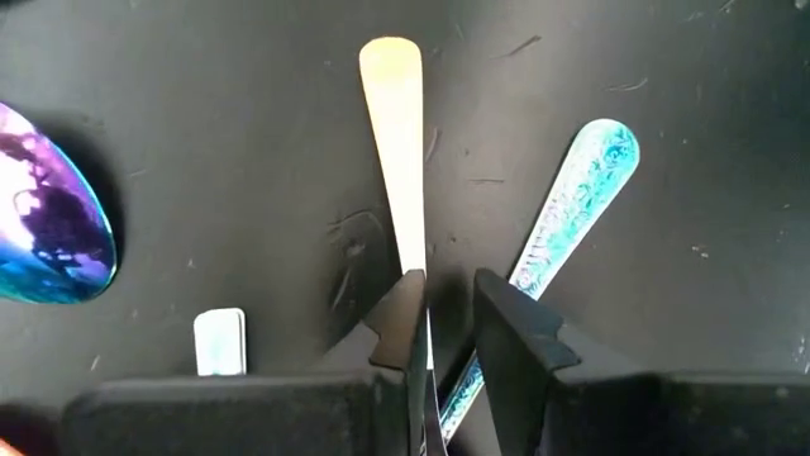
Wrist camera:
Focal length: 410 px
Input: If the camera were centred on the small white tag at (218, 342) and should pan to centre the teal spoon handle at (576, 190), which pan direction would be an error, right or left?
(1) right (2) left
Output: 2
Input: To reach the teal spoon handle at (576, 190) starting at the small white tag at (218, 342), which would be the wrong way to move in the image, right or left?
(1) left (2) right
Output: 1
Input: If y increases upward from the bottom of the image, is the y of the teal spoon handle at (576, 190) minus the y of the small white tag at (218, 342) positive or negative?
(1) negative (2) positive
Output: 2
